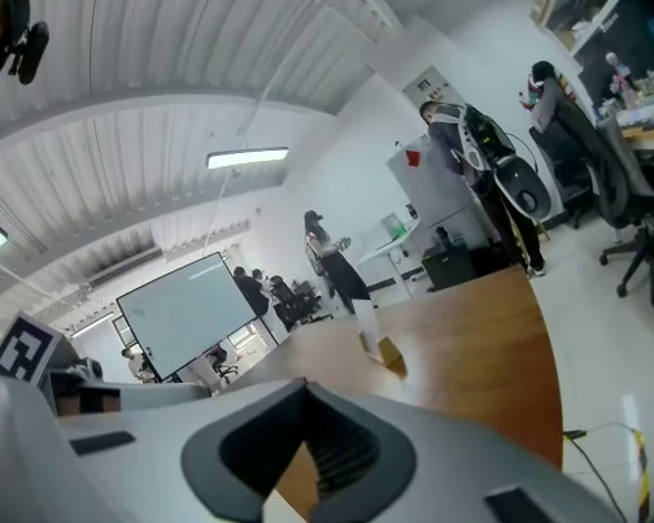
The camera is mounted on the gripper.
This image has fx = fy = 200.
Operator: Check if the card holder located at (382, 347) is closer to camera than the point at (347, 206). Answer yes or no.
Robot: yes
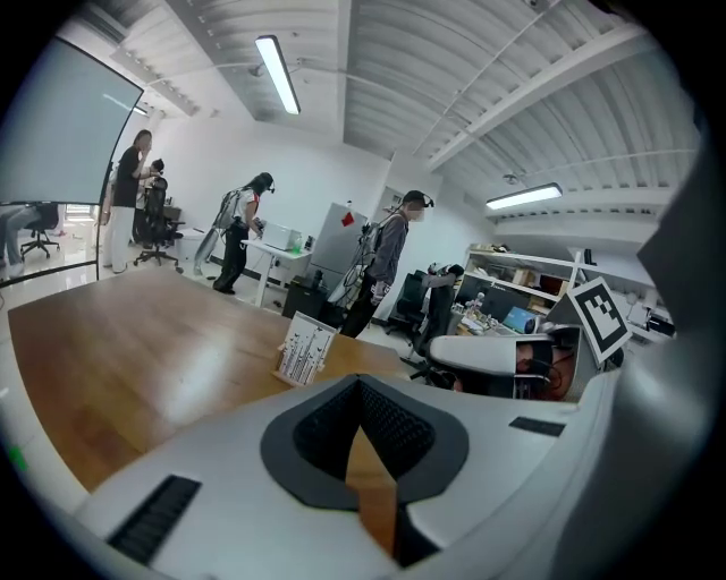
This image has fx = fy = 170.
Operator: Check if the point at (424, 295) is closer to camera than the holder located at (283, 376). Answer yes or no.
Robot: no
